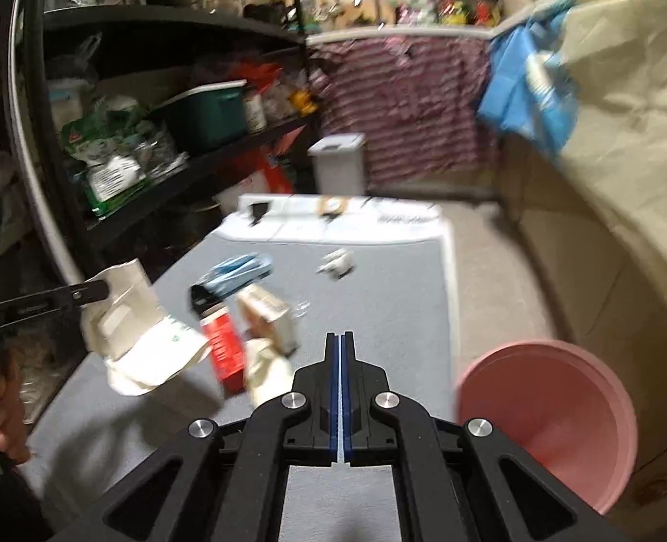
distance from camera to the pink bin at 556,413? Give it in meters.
Somewhere near 0.304 meters.

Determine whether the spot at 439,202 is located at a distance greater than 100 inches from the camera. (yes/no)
No.

